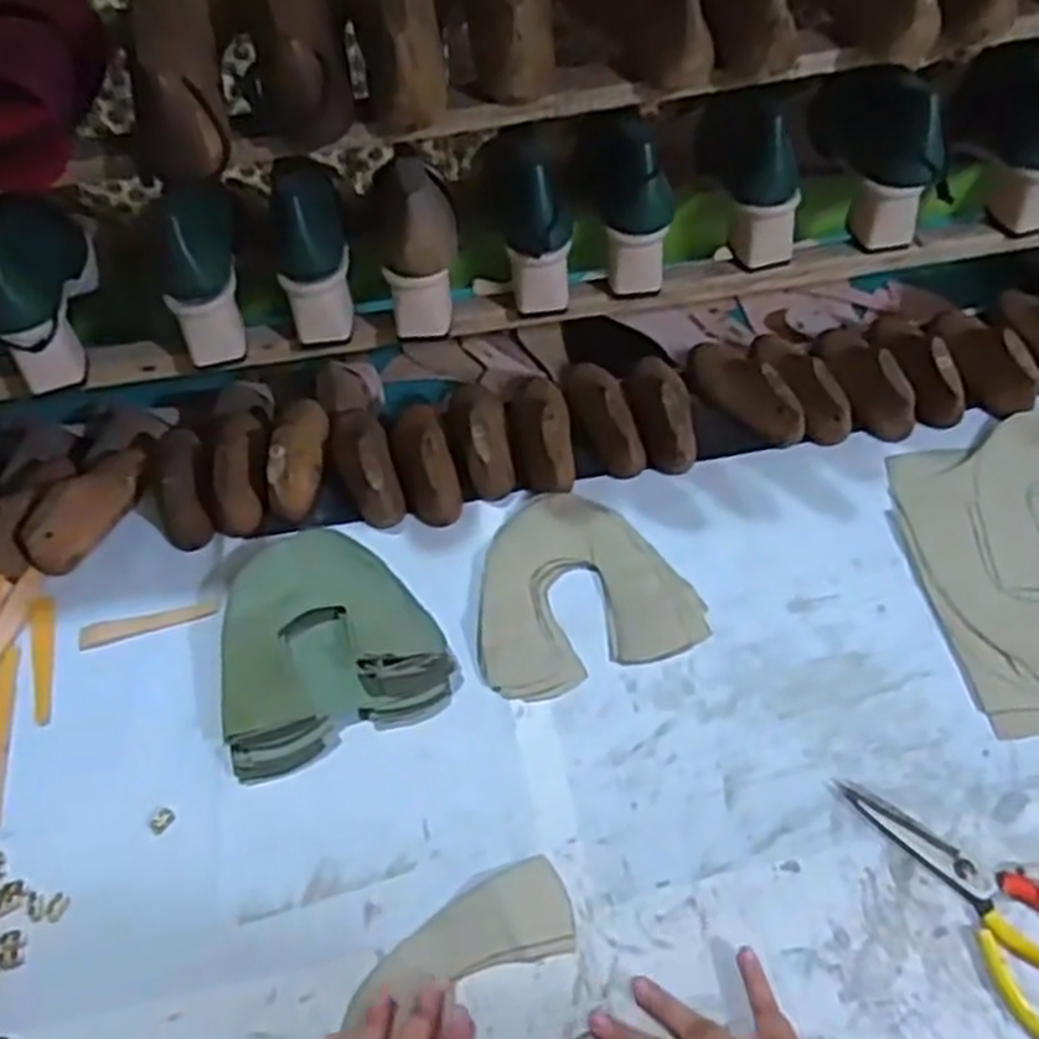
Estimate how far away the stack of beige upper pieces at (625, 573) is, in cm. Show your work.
Opposite edges: (479, 607), (706, 607)
Actual size ≈ 18.5 cm
Size in pixels = 706 − 479 = 227 px
Focal length ≈ 940 px
Distance = focal length × actual size / size in pixels = 940 × 18.5 / 227 = 76.6 cm
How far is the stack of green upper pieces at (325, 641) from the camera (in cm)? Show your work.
Opposite edges: (222, 730), (446, 640)
Actual size ≈ 18.7 cm
Size in pixels = √((446 − 222)² + (730 − 640)²) = 241 px
Distance = focal length × actual size / size in pixels = 940 × 18.7 / 241 = 72.9 cm
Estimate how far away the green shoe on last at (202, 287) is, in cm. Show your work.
Opposite edges: (191, 188), (209, 367)
Actual size ≈ 15.0 cm
Size in pixels = √((209 − 191)² + (367 − 188)²) = 180 px
Distance = focal length × actual size / size in pixels = 940 × 15.0 / 180 = 78.3 cm
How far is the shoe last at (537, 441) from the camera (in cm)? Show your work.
Opposite edges: (533, 378), (549, 492)
Actual size ≈ 10.4 cm
Size in pixels = √((549 − 533)² + (492 − 378)²) = 115 px
Distance = focal length × actual size / size in pixels = 940 × 10.4 / 115 = 85.0 cm
